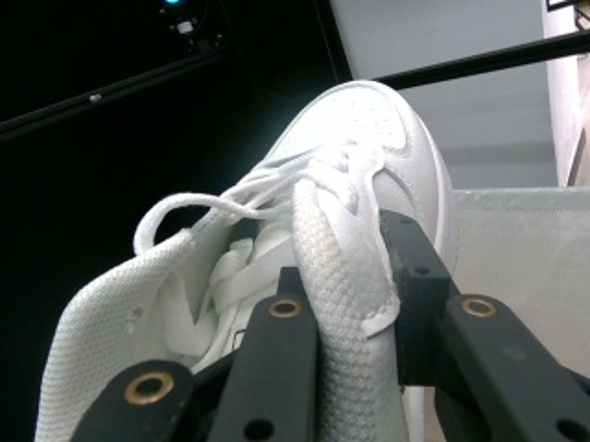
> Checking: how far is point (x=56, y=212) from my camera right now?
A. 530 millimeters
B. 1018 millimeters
B
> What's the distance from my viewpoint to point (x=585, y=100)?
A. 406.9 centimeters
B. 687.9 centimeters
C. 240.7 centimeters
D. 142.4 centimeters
C
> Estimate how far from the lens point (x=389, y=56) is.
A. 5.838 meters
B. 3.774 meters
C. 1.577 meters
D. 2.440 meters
C
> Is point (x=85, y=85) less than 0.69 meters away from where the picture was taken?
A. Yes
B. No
B
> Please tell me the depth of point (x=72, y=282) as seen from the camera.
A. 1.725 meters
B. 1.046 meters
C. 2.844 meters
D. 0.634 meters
B
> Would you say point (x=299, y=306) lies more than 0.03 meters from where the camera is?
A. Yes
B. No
A
